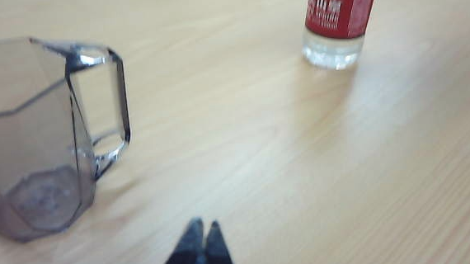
Input: how far in front of the tool tip is the mug, along the approach
Output: The fingertips would draw level with the mug after a forward move of 3.4in.
Input: Which way, and how far, should the hand shift sideways to be centered on the mug?
Output: The left/right gap between the gripper fingers and the mug measures 3.6in to the left.
